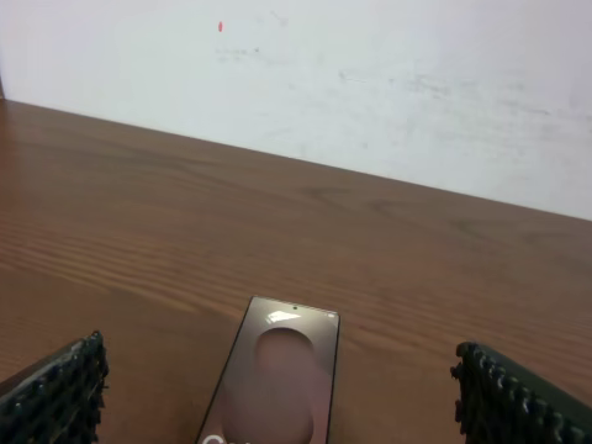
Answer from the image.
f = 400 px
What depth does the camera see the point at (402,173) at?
62cm.
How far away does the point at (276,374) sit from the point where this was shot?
29cm.
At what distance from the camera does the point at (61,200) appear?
42cm.
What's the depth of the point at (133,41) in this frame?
56cm.
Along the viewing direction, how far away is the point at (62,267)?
34cm.
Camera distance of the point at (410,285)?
40cm.
